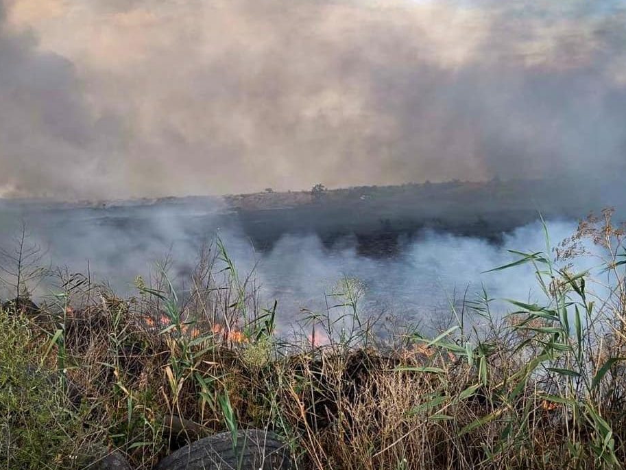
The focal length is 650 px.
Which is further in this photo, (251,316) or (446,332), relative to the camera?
(251,316)

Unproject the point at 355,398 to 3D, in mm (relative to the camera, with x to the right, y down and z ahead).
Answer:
(296, 1144, 4576)

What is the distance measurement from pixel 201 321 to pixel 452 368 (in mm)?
2458

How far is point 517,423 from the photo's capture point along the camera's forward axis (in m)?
3.40

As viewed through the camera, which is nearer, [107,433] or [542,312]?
[542,312]

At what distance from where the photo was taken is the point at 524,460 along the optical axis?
11.7ft

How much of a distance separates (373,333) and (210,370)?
1379mm

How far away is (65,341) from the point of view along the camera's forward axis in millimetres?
5722

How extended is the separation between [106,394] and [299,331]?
1764mm

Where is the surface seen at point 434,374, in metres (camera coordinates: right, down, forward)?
(0.94, 1.09, 5.10)

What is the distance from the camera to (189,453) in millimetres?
3962

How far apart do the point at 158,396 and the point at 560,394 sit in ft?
9.84

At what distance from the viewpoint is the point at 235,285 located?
18.0ft

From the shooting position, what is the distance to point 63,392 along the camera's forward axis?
347 centimetres

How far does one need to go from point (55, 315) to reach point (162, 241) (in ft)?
12.0

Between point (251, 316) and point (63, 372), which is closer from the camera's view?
point (63, 372)

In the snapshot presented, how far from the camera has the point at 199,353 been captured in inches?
161

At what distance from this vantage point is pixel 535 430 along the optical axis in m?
3.89

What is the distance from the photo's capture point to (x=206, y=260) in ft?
21.5

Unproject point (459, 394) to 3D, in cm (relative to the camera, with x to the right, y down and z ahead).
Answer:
(75, 82, 337)

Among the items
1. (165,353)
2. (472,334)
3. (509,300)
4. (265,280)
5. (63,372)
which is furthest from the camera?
(265,280)

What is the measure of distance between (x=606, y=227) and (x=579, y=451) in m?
1.29

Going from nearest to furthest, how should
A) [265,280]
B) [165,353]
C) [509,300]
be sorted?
[509,300]
[165,353]
[265,280]
